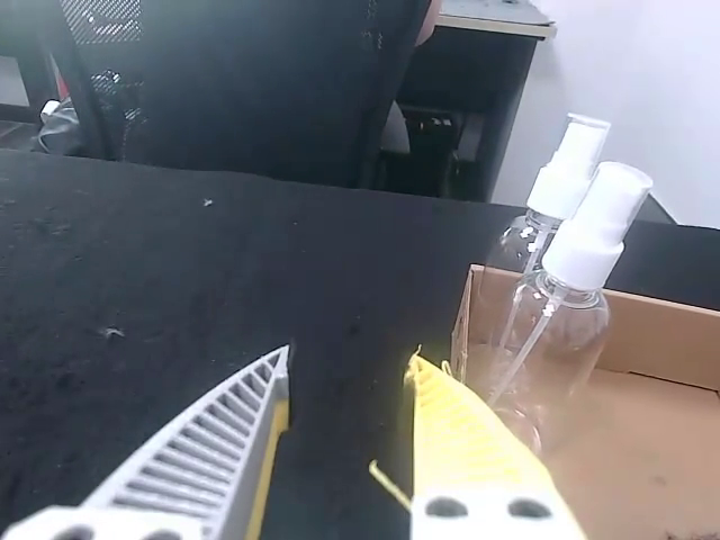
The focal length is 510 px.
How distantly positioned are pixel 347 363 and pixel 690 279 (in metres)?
0.273

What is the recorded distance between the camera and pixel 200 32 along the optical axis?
0.605m

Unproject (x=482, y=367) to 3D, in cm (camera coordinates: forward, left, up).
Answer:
(24.6, -6.5, -5.0)

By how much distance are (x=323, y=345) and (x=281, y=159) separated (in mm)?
478

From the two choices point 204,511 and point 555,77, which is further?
point 555,77

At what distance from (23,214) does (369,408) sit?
286 mm

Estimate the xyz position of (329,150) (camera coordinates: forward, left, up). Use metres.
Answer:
(0.717, 0.024, 0.159)

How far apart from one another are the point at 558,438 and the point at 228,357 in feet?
0.577

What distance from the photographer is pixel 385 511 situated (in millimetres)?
220

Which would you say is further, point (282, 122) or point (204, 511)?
point (282, 122)

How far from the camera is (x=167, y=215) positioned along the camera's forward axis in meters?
0.381

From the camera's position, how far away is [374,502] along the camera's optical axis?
0.223 m

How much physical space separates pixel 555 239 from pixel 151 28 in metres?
0.574

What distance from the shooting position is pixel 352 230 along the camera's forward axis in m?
0.388

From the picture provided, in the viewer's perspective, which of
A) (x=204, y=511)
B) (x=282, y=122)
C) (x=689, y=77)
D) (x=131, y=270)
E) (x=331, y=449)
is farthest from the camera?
(x=689, y=77)

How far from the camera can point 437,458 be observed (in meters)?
0.092

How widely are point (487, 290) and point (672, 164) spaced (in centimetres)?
118.9

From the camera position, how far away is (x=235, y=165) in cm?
72.5

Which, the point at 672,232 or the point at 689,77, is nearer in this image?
the point at 672,232

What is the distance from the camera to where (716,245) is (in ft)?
1.366

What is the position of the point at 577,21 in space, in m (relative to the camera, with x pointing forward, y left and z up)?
(1.420, -0.642, 0.669)

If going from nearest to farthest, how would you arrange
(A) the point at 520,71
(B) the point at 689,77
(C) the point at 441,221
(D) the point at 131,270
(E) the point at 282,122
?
(D) the point at 131,270 < (C) the point at 441,221 < (E) the point at 282,122 < (B) the point at 689,77 < (A) the point at 520,71

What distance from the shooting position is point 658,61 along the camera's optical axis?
4.178 ft
